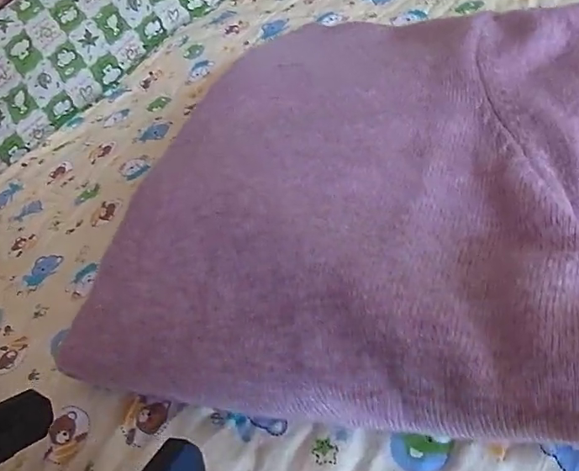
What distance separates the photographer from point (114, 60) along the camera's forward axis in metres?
0.59

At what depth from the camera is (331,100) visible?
259mm

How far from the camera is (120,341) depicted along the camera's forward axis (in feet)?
0.67

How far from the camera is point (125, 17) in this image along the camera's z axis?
23.31 inches

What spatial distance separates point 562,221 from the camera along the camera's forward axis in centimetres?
15.3

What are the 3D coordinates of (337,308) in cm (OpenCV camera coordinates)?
(1.4, 2.2, 15.5)

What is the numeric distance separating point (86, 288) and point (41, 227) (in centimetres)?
13.0

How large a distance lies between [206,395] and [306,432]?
43 millimetres

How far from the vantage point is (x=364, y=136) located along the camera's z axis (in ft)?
0.73

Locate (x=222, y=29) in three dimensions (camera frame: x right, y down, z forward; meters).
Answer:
(-0.085, -0.229, 0.548)

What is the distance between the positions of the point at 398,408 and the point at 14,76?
0.60 meters

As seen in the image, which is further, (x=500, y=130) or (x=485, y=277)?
(x=500, y=130)

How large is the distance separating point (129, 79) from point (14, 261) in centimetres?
28.8

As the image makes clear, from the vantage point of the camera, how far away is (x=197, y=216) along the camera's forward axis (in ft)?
0.71

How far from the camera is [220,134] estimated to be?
0.867ft

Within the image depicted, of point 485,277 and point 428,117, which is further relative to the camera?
point 428,117

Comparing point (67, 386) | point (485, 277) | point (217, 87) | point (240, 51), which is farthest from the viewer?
point (240, 51)

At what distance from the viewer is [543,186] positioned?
0.562 ft

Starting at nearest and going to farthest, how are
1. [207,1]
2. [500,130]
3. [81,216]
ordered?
[500,130]
[81,216]
[207,1]

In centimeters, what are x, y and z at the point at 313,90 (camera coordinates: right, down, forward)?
(1.1, -7.8, 27.3)

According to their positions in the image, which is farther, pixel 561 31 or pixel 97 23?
pixel 97 23

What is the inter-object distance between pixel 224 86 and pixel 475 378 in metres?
0.25

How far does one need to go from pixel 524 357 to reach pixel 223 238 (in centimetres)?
12.1
